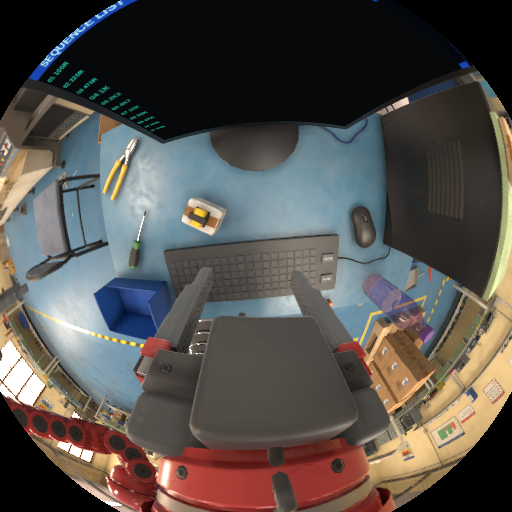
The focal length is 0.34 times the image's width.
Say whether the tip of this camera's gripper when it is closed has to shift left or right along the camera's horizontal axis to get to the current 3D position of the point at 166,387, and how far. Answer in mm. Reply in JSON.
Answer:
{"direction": "left", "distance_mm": 25}

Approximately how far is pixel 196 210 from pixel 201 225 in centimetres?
2.9

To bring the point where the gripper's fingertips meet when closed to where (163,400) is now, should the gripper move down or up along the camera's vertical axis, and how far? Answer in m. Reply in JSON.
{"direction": "down", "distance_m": 0.023}

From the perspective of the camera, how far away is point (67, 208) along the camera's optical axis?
91.7 centimetres

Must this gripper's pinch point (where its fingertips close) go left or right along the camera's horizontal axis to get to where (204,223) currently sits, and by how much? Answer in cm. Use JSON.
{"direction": "left", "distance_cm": 8.5}

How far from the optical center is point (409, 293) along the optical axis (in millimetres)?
1349

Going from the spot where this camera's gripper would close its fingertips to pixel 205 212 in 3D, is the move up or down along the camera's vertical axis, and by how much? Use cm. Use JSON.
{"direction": "up", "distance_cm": 9.6}

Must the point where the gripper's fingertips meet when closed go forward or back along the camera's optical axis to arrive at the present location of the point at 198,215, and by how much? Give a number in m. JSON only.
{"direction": "forward", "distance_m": 0.117}

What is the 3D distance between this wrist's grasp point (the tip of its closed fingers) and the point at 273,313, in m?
0.34

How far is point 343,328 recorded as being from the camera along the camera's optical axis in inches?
3.37

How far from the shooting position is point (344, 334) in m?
0.08

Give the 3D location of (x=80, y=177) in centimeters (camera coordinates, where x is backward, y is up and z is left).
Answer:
(-52.2, 42.0, 94.0)

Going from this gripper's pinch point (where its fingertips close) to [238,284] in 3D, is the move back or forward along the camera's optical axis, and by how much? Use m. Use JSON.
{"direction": "forward", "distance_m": 0.248}

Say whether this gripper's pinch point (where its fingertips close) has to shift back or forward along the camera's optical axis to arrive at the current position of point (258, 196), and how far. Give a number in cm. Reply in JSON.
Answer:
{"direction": "forward", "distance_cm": 20.1}

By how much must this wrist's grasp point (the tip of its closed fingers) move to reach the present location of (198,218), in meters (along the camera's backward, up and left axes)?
(-0.116, 0.085, 0.095)

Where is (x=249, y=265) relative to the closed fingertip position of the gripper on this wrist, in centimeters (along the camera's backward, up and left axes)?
(-23.3, -0.1, 1.1)

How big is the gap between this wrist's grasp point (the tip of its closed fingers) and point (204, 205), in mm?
200

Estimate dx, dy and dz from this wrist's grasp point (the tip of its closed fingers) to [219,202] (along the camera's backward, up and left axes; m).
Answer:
(-0.202, 0.139, 0.077)

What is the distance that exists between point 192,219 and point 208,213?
0.111ft

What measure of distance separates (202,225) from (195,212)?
0.03 m
